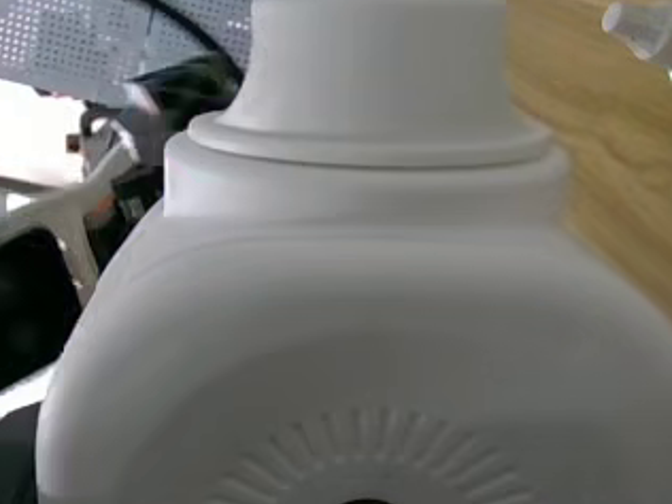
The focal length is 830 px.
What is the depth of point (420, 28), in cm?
6.4
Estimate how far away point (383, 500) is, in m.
0.07
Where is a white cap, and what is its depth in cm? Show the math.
Pixel: (666, 32)
Edges: (656, 3), (656, 62)
Size in the image = 62 - 3 = 59 px
Physical size: about 2.6 cm
Depth = focal length * physical size / size in the image = 830 * 2.6 / 59 = 36.6 cm
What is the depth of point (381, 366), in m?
0.07
